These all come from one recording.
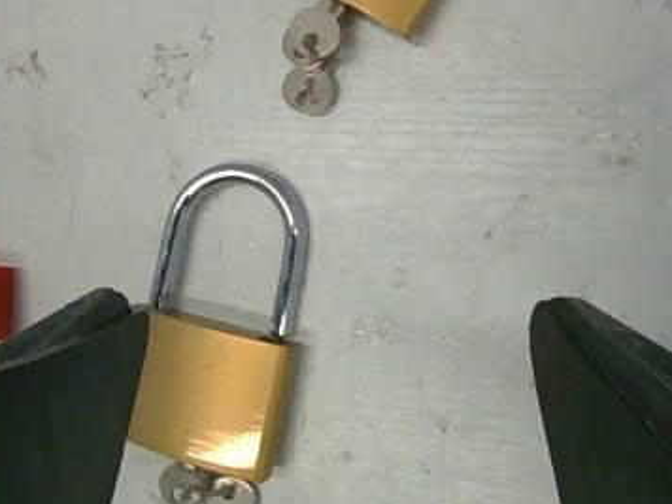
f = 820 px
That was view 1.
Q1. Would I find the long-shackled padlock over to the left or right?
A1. Left.

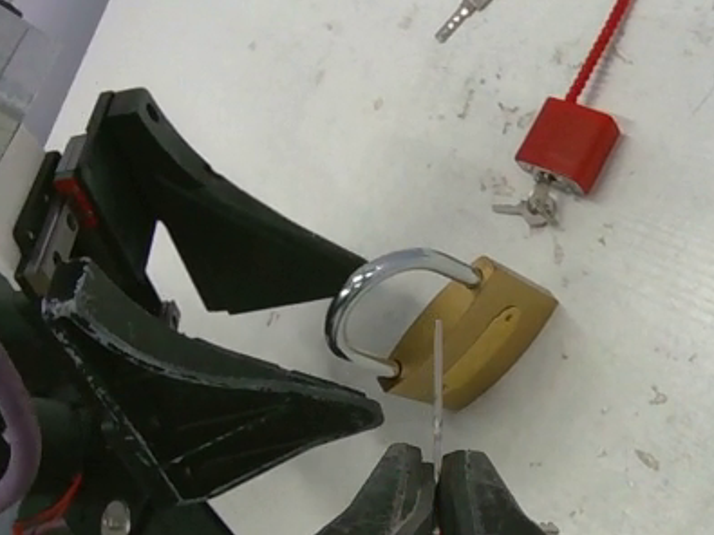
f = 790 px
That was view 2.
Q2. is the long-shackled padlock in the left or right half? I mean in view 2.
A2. Right.

